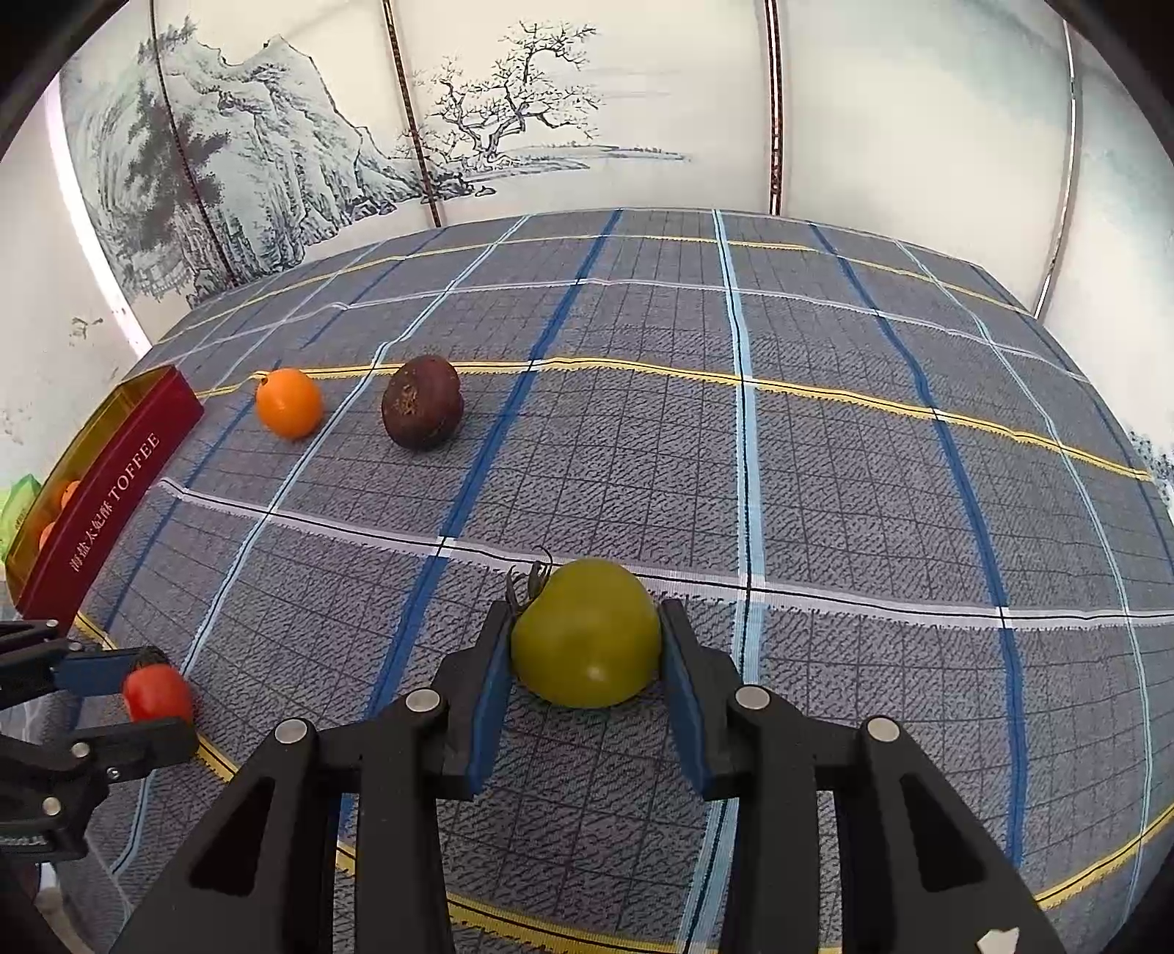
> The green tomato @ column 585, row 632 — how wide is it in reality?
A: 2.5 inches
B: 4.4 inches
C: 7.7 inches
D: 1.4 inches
D: 1.4 inches
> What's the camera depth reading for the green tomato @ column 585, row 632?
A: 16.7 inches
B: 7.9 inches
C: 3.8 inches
C: 3.8 inches
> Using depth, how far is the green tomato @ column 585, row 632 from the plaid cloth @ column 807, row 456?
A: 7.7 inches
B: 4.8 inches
B: 4.8 inches
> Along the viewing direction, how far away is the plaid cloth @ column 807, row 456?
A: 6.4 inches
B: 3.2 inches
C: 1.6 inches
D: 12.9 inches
A: 6.4 inches
